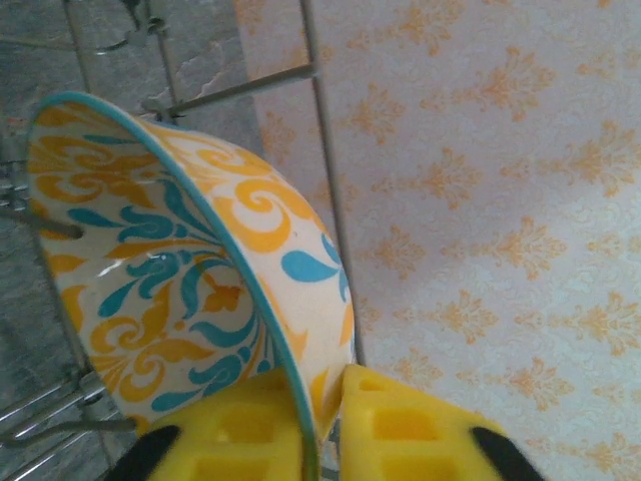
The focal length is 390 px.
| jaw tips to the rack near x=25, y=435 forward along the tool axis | 6.5 cm |
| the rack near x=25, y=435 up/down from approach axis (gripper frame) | Down: 10.5 cm |
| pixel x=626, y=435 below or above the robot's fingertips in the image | Below |
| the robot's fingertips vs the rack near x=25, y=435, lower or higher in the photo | Higher |
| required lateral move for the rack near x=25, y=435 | Left |
